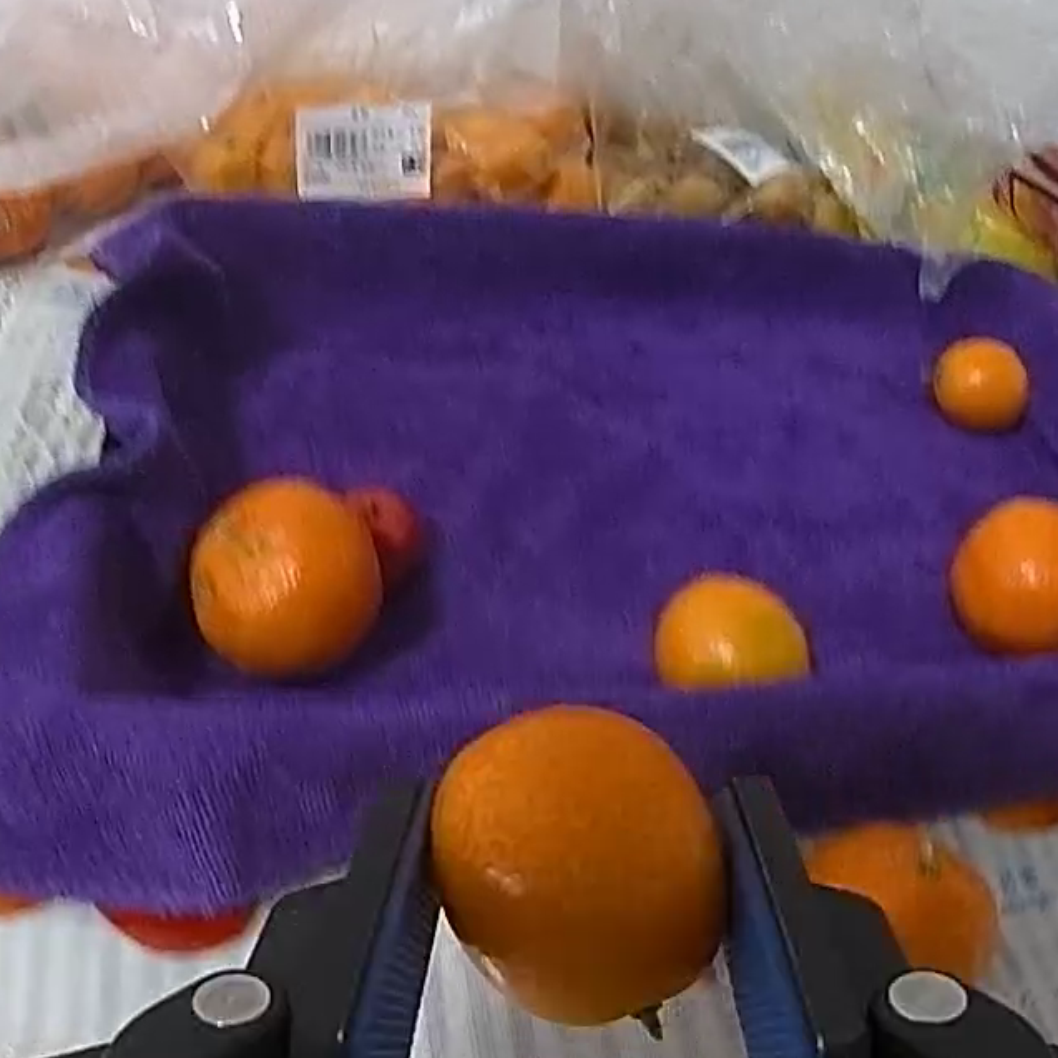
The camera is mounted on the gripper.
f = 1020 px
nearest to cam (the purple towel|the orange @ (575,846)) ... the orange
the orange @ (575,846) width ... 2.9 cm
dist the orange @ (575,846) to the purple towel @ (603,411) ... 22.5 cm
